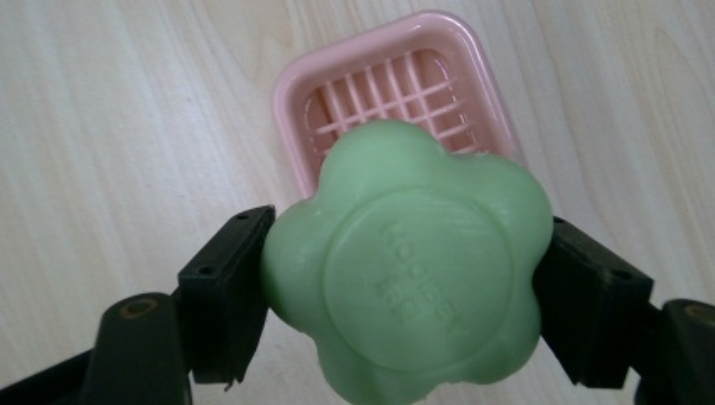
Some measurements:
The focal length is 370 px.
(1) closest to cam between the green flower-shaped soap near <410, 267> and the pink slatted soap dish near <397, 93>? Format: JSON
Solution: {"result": "green flower-shaped soap"}
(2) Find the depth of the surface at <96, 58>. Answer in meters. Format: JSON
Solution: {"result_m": 0.178}
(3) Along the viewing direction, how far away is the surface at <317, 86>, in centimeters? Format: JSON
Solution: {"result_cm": 15.3}
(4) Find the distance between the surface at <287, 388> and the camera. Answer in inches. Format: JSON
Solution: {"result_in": 7.1}
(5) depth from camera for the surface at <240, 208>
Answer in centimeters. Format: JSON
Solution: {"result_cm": 17.8}
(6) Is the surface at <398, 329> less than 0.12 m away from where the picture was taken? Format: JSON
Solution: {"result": true}
